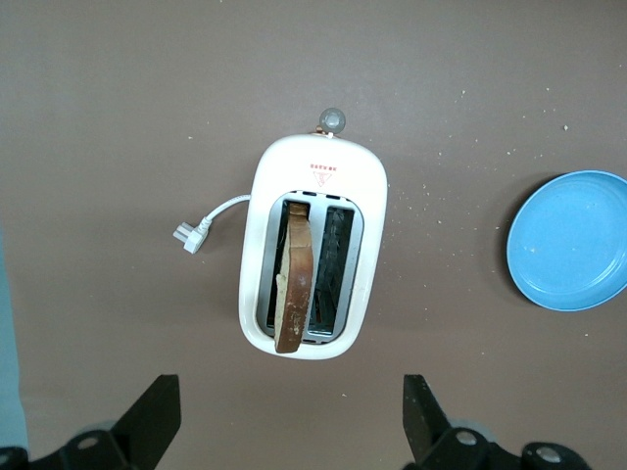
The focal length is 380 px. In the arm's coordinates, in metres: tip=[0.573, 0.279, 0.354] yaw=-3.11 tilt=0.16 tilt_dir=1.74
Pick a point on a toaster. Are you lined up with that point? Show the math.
Toaster: at (313, 191)
Where the gripper would land: (299, 281)
Gap right in the image: about 0.015 m
Gap up in the image: about 0.059 m
Image right, in the arm's axes = (cos(yaw), sin(yaw)) = (cos(-3.11), sin(-3.11)) = (-1.000, -0.032)
Image up, in the arm's axes = (-sin(yaw), cos(yaw)) = (0.032, -1.000)
Move = gap right * image right + gap up * image up = 0.015 * (-1.000, -0.032) + 0.059 * (0.032, -1.000) = (-0.013, -0.059) m
Target = tip + move = (0.573, 0.279) + (-0.013, -0.059) = (0.560, 0.220) m
Distance to move = sqrt((-0.013)^2 + (-0.059)^2) = 0.060 m
Lined up (within 0.02 m)? 0.060 >= 0.02, so no
